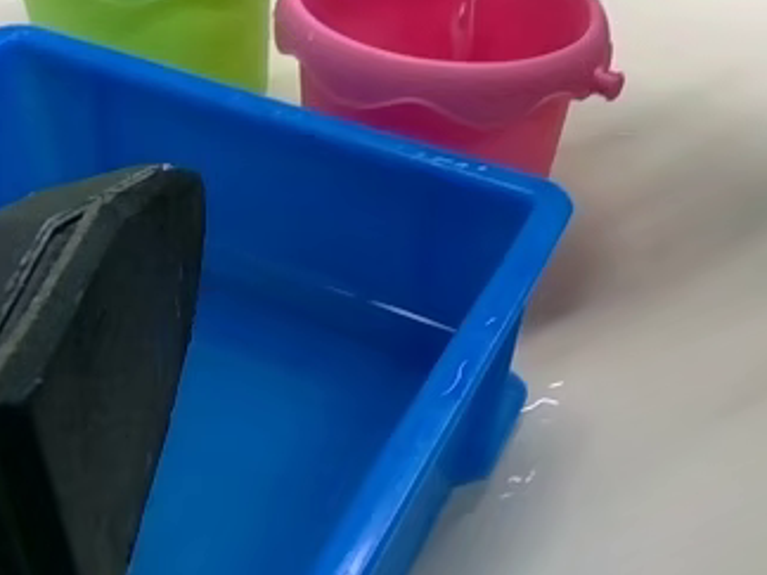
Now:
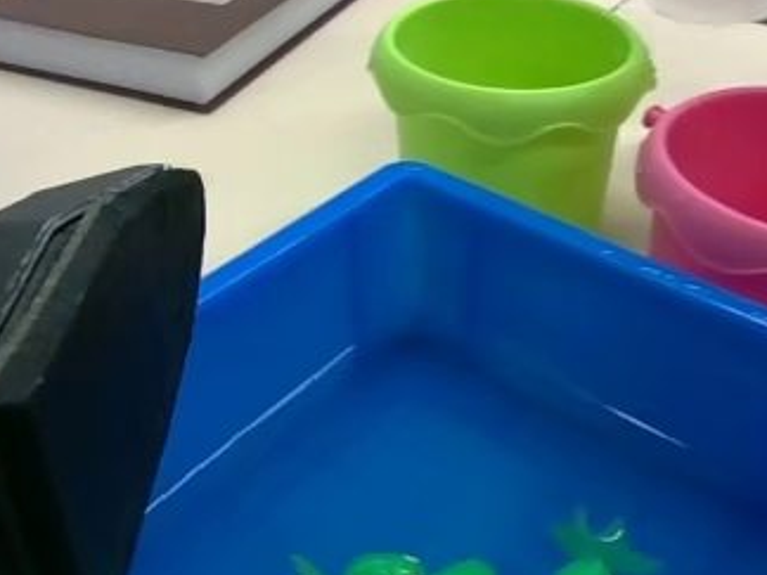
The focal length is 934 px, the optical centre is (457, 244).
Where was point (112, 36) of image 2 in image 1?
out of view
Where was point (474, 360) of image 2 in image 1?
hidden
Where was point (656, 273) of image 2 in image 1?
[285, 112]
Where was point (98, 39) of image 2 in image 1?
out of view
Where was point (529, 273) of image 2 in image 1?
[160, 130]
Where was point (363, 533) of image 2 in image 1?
out of view
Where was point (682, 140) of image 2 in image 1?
out of view
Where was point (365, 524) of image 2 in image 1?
out of view
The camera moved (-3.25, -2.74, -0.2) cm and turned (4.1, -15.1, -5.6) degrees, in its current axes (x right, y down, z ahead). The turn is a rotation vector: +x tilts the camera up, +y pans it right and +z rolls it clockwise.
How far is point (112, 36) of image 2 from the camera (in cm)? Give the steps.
In image 1: out of view, so can't triangulate
Estimated depth ≈ 51.8 cm
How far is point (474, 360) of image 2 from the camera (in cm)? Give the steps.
In image 1: hidden, so can't triangulate
Estimated depth ≈ 32.4 cm
